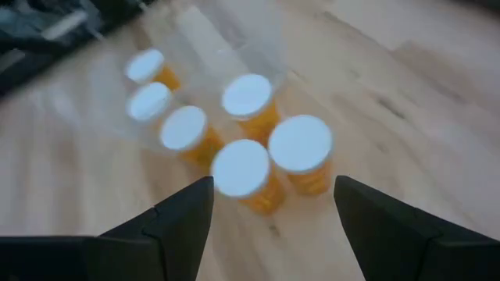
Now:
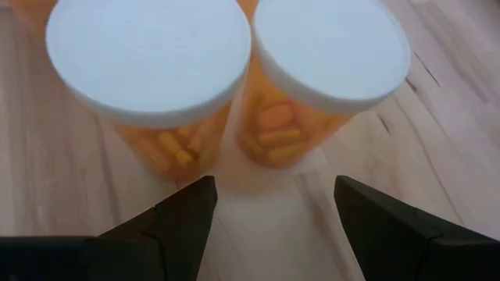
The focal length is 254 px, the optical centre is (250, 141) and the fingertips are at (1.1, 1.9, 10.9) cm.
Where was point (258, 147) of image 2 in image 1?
[302, 189]
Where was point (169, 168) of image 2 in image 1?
[263, 209]
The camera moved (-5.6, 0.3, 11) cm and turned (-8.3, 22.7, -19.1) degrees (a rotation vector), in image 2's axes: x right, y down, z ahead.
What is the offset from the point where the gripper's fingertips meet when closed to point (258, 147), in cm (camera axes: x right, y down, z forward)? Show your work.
In image 1: (302, 189)
Lens distortion: small
Corrected for the turn = (302, 189) rotated by (8.3, -22.7, 19.1) degrees = (189, 149)
Parallax in x = 189 - 258 = -69 px
Pixels from centre = 189 - 250 = -61 px
Depth = (focal length * move right - pixels from centre * move ahead) / parallax = (254 * (-5.6) - (-61) * 11) / (-69) = (-1422.4 - (-671)) / (-69) = -751.4 / (-69) = 10.9 cm
Right of the camera = (x - centre x) * depth / focal length = (258 - 250) * 10.9 / 254 = 0.3 cm
Down from the camera = (y - centre y) * depth / focal length = (147 - 141) * 10.9 / 254 = 0.3 cm
From the fingertips = (right, down, depth) - fingertips = (0.3, 0.3, 10.9) - (1.1, 1.9, 10.9) = (-0.8, -1.6, 0.0) cm
Would the fingertips close on that exact spot? maybe
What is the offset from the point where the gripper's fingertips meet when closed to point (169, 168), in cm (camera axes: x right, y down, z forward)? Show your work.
In image 1: (263, 209)
Lens distortion: small
Corrected for the turn = (263, 209) rotated by (8.3, -22.7, 19.1) degrees = (143, 158)
Parallax in x = 143 - 169 = -26 px
Pixels from centre = 143 - 250 = -107 px
Depth = (focal length * move right - pixels from centre * move ahead) / parallax = (254 * (-5.6) - (-107) * 11) / (-26) = (-1422.4 - (-1177)) / (-26) = -245.4 / (-26) = 9.4 cm
Right of the camera = (x - centre x) * depth / focal length = (169 - 250) * 9.4 / 254 = -3.0 cm
Down from the camera = (y - centre y) * depth / focal length = (168 - 141) * 9.4 / 254 = 1.0 cm
From the fingertips = (right, down, depth) - fingertips = (-3.0, 1.0, 9.4) - (1.1, 1.9, 10.9) = (-4.1, -0.9, -1.5) cm
Would the fingertips close on that exact spot? maybe
